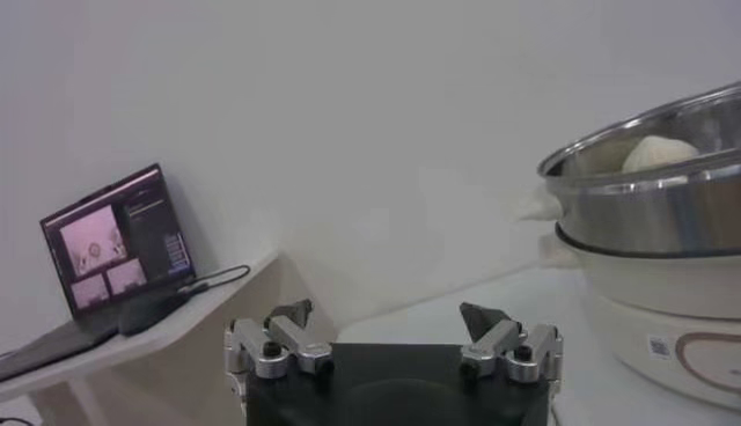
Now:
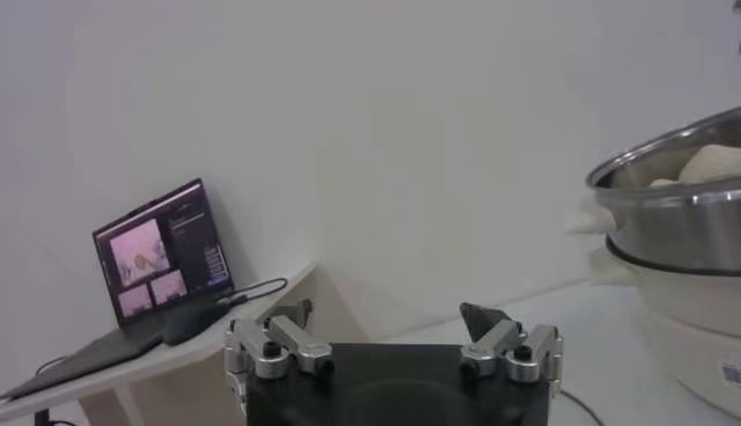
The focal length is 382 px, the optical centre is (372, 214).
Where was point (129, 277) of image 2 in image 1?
[83, 266]
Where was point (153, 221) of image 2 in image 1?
[108, 208]
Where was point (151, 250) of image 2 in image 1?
[106, 238]
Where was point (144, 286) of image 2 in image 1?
[99, 276]
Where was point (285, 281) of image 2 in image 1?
[248, 268]
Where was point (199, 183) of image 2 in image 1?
[157, 168]
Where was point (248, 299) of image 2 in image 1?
[210, 287]
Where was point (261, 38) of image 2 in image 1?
[220, 18]
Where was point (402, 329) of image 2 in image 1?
[366, 314]
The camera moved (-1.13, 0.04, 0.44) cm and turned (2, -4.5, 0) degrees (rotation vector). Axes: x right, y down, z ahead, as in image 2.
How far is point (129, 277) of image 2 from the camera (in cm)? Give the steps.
In image 1: (83, 266)
Lens distortion: small
With the camera's turn undone = (83, 266) rotated by (-2, 4.5, 0) degrees = (126, 277)
Disparity in x = 126 - 129 = -3 px, too small to triangulate
Depth by eye ≈ 90.2 cm
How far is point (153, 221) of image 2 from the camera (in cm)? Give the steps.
In image 1: (108, 208)
Lens distortion: small
With the camera's turn undone = (108, 208) rotated by (-2, 4.5, 0) degrees = (150, 221)
Disparity in x = 150 - 153 = -3 px, too small to triangulate
Depth by eye ≈ 86.3 cm
